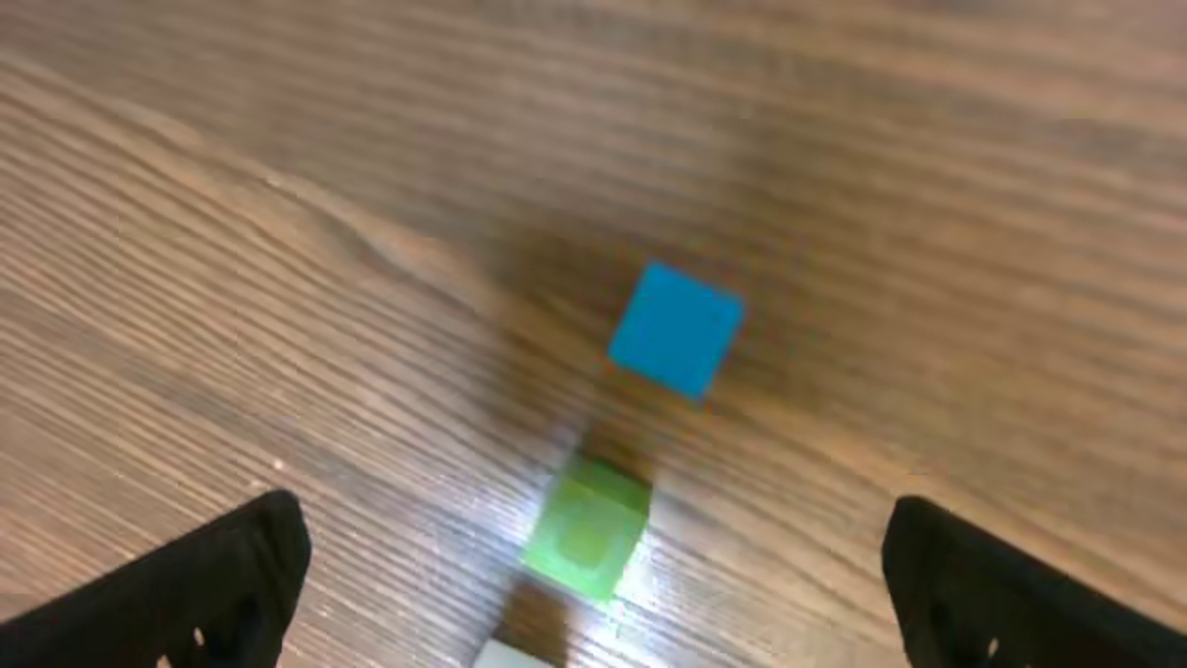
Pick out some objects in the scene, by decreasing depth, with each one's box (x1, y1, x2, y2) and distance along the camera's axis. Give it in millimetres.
- green cube: [523, 456, 651, 603]; 152 mm
- blue cube: [610, 263, 746, 399]; 149 mm

